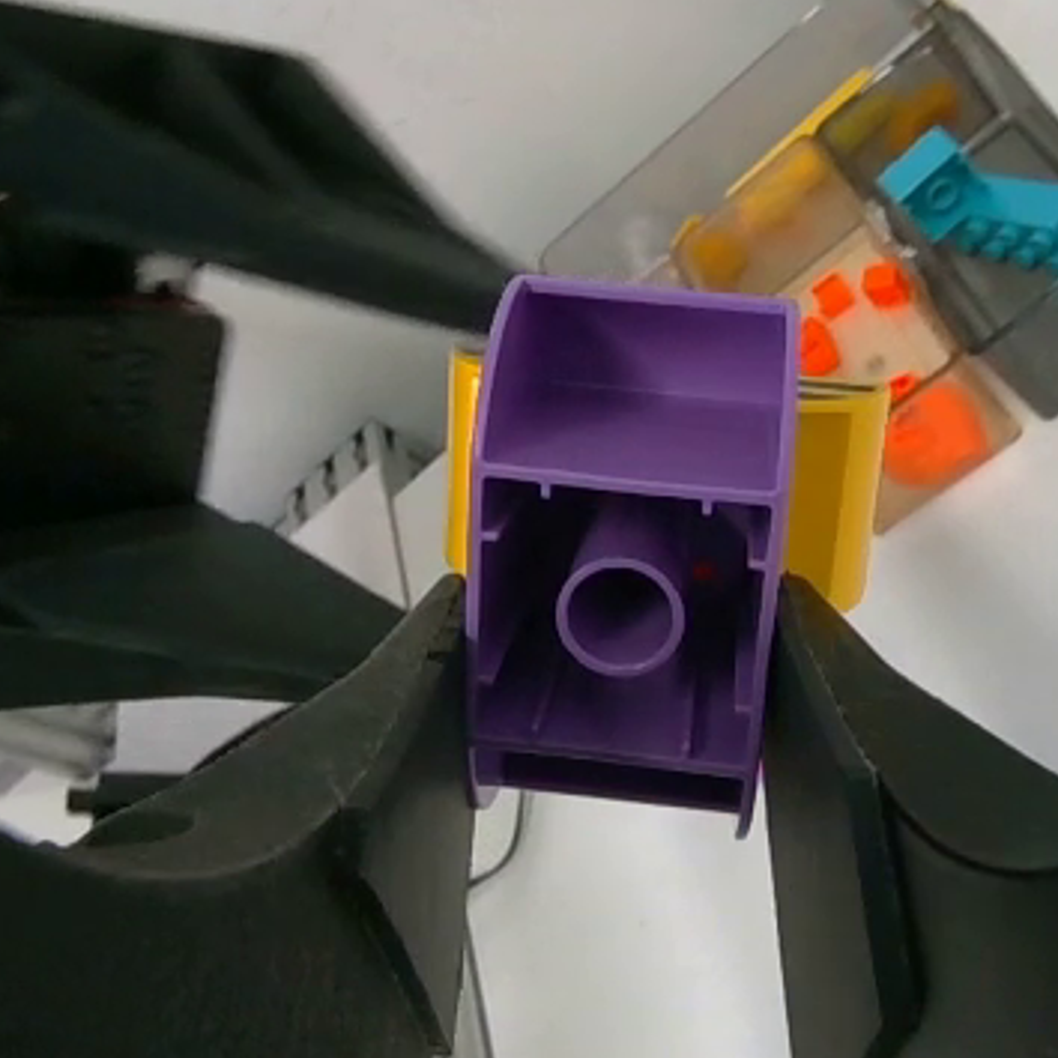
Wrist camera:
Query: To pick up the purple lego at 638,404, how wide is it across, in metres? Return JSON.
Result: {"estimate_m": 0.03}
